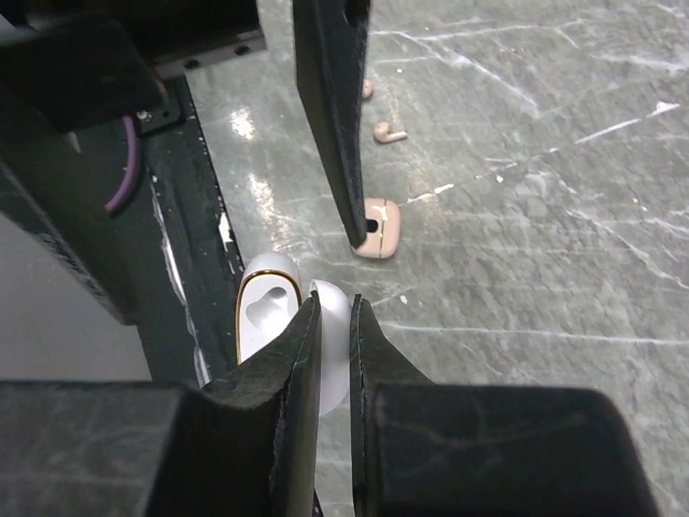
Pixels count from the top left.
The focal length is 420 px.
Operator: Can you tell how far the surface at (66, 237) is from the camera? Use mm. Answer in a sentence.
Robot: The distance from the camera to the surface at (66, 237) is 125 millimeters.
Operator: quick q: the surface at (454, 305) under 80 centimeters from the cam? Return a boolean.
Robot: True
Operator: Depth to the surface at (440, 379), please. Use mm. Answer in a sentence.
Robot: The distance from the camera to the surface at (440, 379) is 382 millimeters.
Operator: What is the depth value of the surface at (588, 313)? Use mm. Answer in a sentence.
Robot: From the lens, the surface at (588, 313) is about 375 millimeters away.
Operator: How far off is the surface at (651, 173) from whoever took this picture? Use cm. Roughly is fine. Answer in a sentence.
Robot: In camera coordinates, the surface at (651, 173) has a depth of 38 centimeters.
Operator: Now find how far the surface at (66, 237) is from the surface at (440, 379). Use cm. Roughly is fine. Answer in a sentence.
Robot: distance from the surface at (440, 379) to the surface at (66, 237) is roughly 33 centimeters
